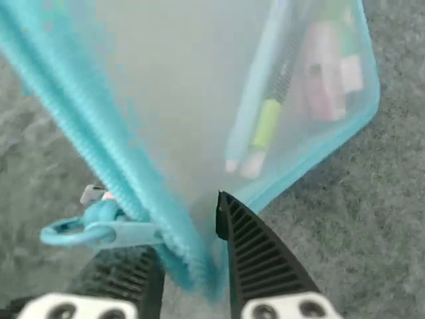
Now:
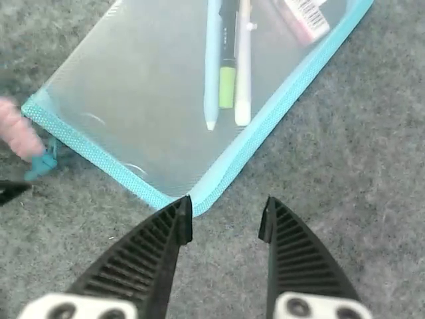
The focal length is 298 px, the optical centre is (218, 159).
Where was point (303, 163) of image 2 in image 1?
[333, 253]
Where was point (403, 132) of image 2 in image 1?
out of view
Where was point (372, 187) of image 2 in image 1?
[409, 276]
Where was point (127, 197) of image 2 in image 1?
hidden
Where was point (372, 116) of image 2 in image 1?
[402, 200]
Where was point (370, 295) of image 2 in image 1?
out of view
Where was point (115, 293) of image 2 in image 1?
on the gripper
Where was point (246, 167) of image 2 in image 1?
hidden
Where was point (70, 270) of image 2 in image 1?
out of view
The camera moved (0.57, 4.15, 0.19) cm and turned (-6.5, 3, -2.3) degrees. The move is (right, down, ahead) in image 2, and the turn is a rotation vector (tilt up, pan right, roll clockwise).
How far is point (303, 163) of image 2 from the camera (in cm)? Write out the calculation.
Same point in image 1: (333, 253)
Lens distortion: small
Without the rotation = (333, 253) rotated by (6.5, -3, 2.3) degrees = (309, 220)
Parallax in y = 220 − 163 = 57 px
Pixels from centre = 220 − 159 = 61 px
Depth = (focal length × move down − pixels from centre × move ahead) / parallax = (298 × 4.15 − 61 × 0.19) / 57 = (1236.7 − 11.59) / 57 = 1225.11 / 57 = 21.5 cm
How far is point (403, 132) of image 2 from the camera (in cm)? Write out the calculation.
Same point in image 1: out of view, so can't triangulate
Depth by eye ≈ 22.9 cm
